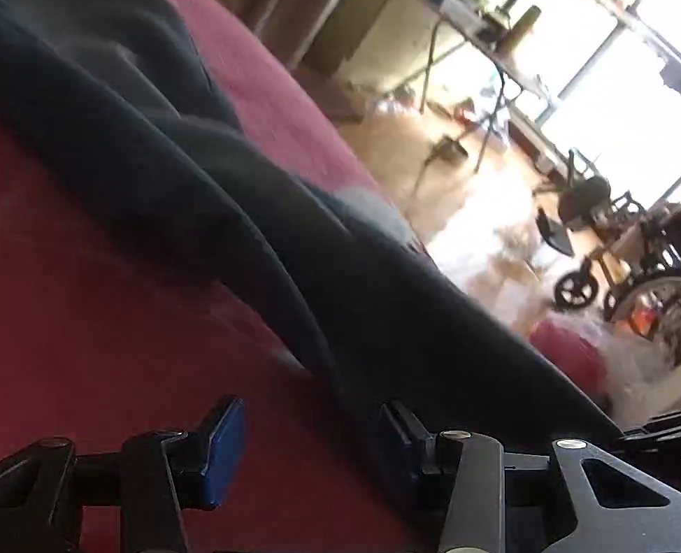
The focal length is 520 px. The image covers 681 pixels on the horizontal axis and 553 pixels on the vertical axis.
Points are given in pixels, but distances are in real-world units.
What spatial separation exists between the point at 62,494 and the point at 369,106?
5.963 feet

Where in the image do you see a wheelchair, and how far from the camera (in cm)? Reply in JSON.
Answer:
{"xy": [661, 275], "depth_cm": 126.8}

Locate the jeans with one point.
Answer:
(87, 59)

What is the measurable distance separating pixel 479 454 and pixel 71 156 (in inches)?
7.02

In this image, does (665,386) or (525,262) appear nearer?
(665,386)

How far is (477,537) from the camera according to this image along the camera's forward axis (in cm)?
6.4

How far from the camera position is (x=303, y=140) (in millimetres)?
303

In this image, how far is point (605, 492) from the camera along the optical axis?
0.077 m

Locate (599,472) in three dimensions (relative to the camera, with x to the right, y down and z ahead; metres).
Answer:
(0.047, 0.034, 0.080)

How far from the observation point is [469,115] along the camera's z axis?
2.149m

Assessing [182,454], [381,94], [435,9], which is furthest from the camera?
[381,94]

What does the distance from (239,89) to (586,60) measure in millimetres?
2441

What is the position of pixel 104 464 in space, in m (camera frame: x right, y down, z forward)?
(-0.044, 0.035, 0.086)

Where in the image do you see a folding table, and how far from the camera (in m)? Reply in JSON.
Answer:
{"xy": [507, 69], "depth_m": 1.458}

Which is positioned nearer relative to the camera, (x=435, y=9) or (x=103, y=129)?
(x=103, y=129)

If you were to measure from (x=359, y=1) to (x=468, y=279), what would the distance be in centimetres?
96.6

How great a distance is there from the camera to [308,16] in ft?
4.562

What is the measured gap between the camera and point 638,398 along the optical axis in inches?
44.66

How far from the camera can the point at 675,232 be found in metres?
1.243

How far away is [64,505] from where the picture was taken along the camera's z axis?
7.1 cm
